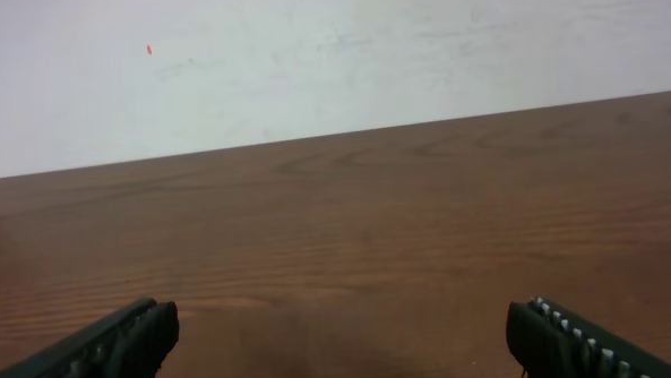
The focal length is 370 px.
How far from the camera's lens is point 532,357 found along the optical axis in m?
0.091

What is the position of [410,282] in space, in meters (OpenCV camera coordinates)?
(0.067, 0.083, 0.325)

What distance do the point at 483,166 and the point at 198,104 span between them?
0.434 meters

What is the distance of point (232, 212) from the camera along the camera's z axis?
450mm

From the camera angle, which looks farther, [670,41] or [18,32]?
[670,41]

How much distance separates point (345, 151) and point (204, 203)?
219 millimetres

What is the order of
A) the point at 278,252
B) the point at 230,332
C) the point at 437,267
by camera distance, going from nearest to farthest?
the point at 230,332 < the point at 437,267 < the point at 278,252

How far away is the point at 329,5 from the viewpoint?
0.523 m

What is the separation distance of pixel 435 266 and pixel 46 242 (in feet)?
1.455

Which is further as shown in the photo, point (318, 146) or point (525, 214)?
point (318, 146)

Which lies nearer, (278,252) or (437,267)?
(437,267)

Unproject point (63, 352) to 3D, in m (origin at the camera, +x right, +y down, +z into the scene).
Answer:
(-0.048, 0.029, 0.066)

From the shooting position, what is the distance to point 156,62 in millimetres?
542

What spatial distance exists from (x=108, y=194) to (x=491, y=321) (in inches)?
20.23

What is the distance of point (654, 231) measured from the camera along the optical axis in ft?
1.135

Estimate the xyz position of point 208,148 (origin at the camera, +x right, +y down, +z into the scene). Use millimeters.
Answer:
(-210, -67, 616)

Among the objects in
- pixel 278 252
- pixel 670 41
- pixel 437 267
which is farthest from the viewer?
pixel 670 41

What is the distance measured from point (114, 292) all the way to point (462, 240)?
0.341 metres

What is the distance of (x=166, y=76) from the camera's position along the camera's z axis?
0.552 meters

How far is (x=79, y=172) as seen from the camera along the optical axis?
59.7cm

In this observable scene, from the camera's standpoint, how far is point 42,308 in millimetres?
344

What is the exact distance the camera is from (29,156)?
59.5 cm

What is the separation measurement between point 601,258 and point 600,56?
0.441 m
